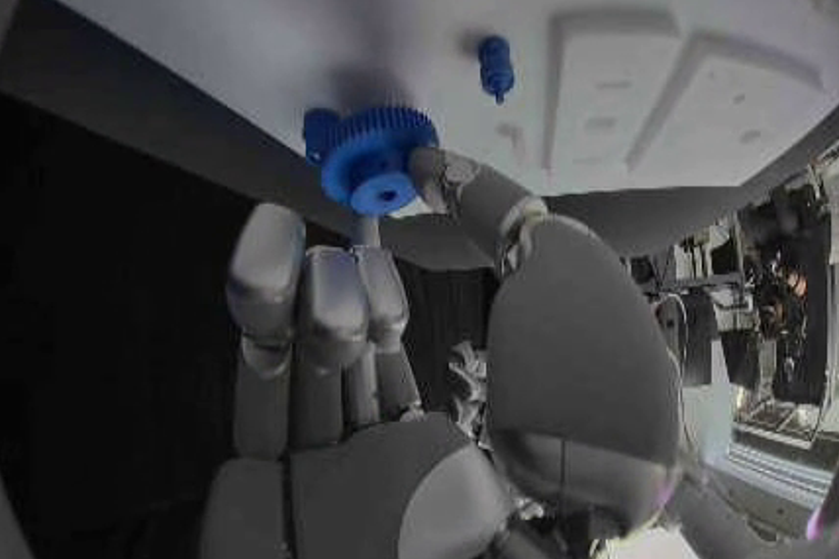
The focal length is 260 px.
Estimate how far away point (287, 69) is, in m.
0.100
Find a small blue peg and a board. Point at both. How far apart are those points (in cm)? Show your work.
Small blue peg: at (494, 65), depth ~ 8.8 cm
Board: at (616, 61), depth ~ 8.0 cm
Gap across the image ~ 5.3 cm
Depth gap = 8.8 - 8.0 = 0.8 cm
Total distance = sqrt(gap across the image**2 + depth gap**2) = sqrt(5.3**2 + 0.8**2) = 5.4 cm
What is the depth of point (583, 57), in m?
0.082
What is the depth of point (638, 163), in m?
0.143
